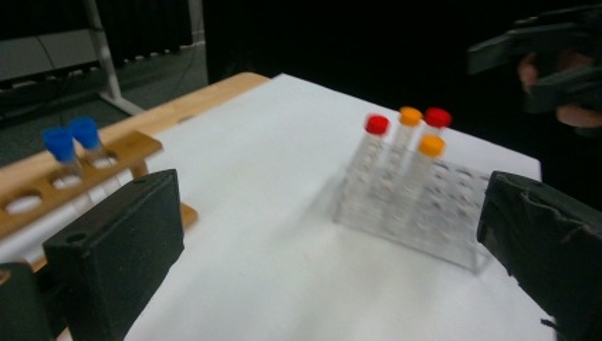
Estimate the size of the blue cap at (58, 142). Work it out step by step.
Physical size ≈ 2.3 cm
Edge pixels: (55, 128), (63, 161)
Size in pixels = √((63 − 55)² + (161 − 128)²) = 34 px
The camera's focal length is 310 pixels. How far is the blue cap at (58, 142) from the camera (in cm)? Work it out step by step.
Depth = focal length × physical size / size in pixels = 310 × 2.3 / 34 = 21.0 cm
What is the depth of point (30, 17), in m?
1.540
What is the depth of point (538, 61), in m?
0.279
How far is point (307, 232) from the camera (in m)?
0.326
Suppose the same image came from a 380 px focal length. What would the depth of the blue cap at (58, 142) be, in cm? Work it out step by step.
Depth = focal length × physical size / size in pixels = 380 × 2.3 / 34 = 25.7 cm
